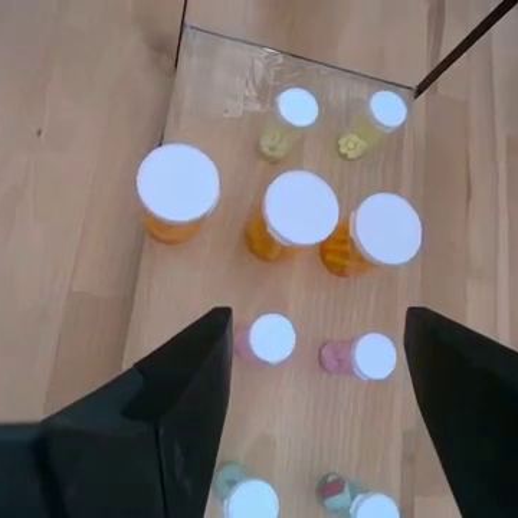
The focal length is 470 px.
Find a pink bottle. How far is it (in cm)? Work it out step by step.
Pixel: (360, 357)
Edge pixels: (358, 337), (358, 377)
Span in the image = 377 - 337 = 40 px
Real span ~ 2.3 cm
Distance = focal length * real span / span in the image = 470 * 2.3 / 40 = 27.0 cm
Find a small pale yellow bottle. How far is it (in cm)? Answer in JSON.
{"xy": [379, 117], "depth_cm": 30.6}
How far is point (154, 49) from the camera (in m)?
0.392
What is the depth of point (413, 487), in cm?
36.5
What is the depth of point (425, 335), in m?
0.095
